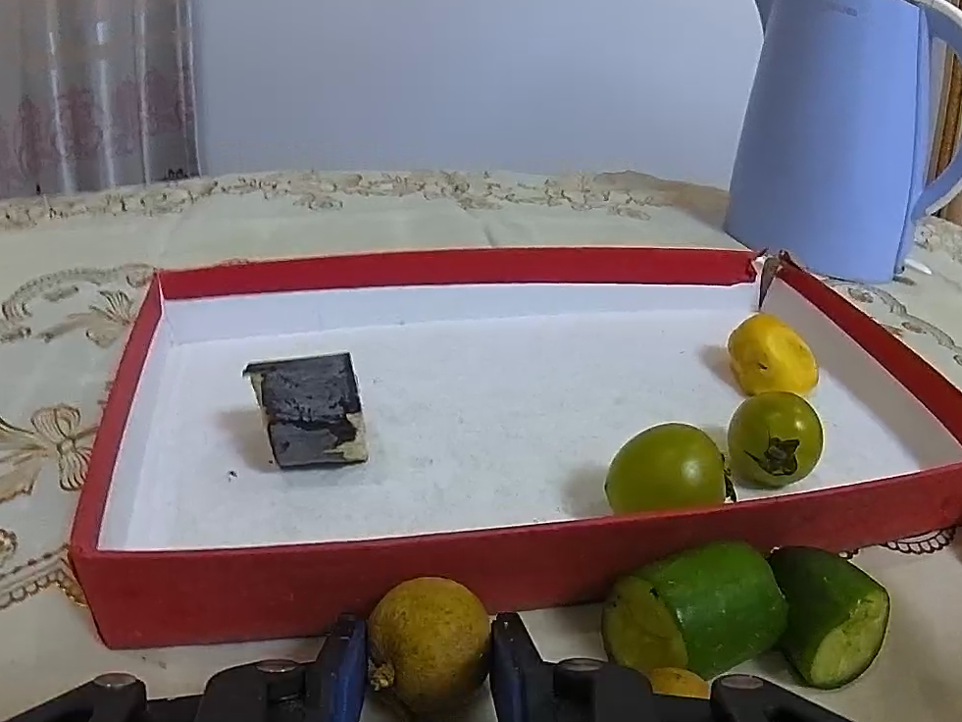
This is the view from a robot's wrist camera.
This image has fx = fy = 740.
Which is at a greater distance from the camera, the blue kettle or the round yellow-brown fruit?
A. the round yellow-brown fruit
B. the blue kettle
B.
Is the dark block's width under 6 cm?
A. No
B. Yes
B.
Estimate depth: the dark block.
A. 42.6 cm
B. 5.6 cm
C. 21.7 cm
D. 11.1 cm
C.
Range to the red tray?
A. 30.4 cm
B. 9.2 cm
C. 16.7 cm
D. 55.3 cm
C.
